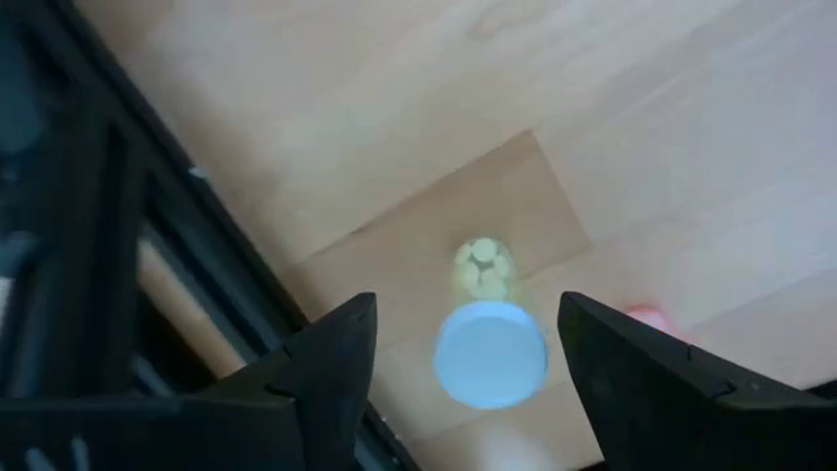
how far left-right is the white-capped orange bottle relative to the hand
Close to 0.4cm to the right.

